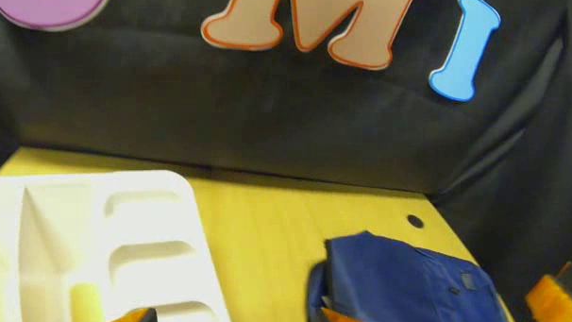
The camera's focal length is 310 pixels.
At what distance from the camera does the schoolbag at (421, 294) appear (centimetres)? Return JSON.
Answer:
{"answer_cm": 40.1}
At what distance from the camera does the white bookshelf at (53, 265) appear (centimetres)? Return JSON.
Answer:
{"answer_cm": 28.4}
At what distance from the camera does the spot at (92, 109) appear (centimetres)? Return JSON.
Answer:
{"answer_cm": 43.0}
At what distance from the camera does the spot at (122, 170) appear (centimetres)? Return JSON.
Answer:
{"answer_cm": 56.5}
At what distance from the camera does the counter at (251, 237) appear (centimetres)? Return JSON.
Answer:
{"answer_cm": 53.4}
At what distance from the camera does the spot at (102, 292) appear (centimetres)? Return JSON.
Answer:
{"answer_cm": 18.9}
